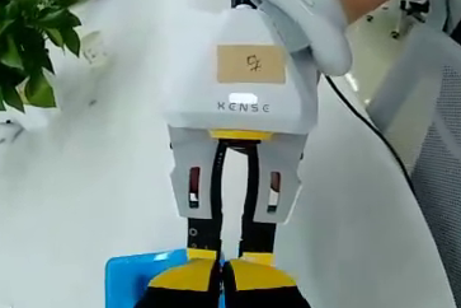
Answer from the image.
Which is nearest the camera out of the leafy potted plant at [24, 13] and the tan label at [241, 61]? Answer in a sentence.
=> Between the leafy potted plant at [24, 13] and the tan label at [241, 61], the one closer to the camera is the tan label.
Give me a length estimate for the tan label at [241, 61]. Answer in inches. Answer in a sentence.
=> Along its longest axis, the tan label at [241, 61] measures 1.0 in.
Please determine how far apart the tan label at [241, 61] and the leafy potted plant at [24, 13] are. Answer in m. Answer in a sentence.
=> The leafy potted plant at [24, 13] lies at a distance from the tan label at [241, 61] of about 0.475 m.
